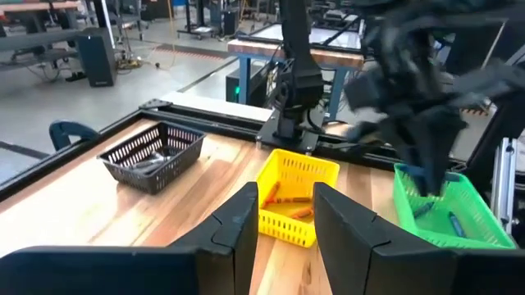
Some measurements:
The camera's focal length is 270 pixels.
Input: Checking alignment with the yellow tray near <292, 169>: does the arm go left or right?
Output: right
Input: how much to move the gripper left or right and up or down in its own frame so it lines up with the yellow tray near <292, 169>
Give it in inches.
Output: right 1 and down 5
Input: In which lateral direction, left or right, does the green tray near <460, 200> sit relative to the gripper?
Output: right
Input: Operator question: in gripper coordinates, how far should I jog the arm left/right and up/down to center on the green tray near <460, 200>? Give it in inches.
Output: right 12 and down 6
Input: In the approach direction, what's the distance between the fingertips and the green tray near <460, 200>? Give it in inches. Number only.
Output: 11
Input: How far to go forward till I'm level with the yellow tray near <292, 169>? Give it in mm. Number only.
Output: 325
